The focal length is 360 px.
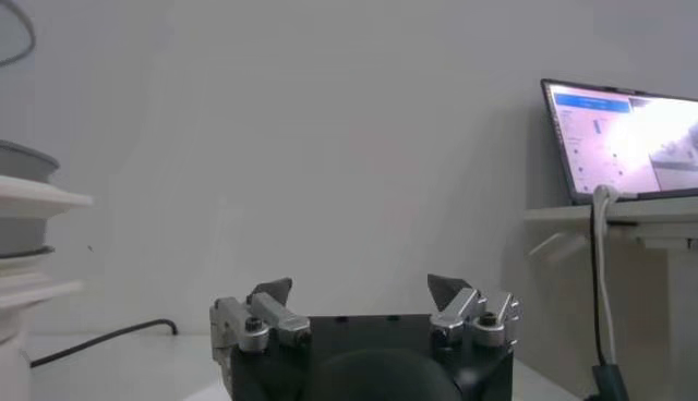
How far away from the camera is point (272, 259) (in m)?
0.594

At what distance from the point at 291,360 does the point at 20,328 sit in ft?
0.834

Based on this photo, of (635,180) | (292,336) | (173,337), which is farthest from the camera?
(635,180)

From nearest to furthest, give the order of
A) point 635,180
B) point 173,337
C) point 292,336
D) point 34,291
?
point 292,336, point 34,291, point 173,337, point 635,180

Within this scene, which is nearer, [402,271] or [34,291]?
[34,291]

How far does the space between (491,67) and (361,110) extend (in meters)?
0.272

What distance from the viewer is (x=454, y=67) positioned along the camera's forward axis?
667mm

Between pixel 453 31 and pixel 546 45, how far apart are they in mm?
199

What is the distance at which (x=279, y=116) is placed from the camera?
0.606 meters

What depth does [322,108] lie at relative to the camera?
61.9cm

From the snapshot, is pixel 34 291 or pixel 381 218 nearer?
pixel 34 291

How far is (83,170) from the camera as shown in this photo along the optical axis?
21.66 inches

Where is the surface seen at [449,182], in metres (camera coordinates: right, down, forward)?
(0.178, -0.044, 0.652)

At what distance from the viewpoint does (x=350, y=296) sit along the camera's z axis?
610 millimetres

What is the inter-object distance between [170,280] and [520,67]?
73.8cm

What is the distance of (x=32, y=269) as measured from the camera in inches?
9.71

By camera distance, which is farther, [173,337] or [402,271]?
[402,271]

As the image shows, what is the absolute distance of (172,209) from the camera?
572 mm

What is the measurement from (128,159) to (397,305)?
1.640ft

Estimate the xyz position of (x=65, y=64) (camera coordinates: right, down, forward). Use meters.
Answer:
(-0.441, -0.220, 0.549)

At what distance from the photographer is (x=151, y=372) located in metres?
0.409

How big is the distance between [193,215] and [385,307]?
354 mm

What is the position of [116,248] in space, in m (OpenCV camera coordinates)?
(-0.369, 0.066, 0.558)
